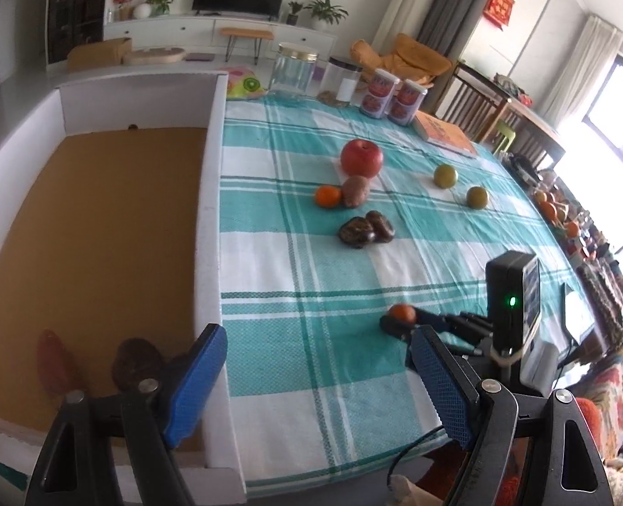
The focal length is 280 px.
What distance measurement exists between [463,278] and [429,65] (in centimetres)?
235.3

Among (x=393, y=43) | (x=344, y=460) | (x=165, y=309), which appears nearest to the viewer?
(x=344, y=460)

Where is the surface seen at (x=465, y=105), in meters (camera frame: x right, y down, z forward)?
(1.368, -1.317, 1.978)

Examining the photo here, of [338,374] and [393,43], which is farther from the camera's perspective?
[393,43]

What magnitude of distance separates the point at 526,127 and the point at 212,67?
348.1cm

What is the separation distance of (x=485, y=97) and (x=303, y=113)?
205.6 cm

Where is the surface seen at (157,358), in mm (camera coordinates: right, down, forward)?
(-123, 83, 188)

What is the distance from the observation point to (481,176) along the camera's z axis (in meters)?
0.64

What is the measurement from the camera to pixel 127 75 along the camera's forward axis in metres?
0.29

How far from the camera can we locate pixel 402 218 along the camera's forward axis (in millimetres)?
405

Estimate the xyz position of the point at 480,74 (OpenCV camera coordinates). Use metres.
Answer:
(1.379, -1.466, 1.645)

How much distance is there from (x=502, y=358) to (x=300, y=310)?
18.8 cm

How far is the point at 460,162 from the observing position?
0.64 metres

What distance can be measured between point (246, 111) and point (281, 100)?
0.11 meters

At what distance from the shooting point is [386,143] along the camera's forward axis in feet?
1.83

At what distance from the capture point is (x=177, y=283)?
0.800 feet

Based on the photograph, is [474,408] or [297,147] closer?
[474,408]

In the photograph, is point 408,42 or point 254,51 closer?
point 408,42

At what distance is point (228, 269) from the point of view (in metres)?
0.28

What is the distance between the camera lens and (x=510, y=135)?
5.879ft

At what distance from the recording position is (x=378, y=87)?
0.57 m

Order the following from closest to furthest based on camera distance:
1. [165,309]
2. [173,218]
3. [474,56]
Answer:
[165,309]
[173,218]
[474,56]

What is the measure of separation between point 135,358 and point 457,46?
2.92 m
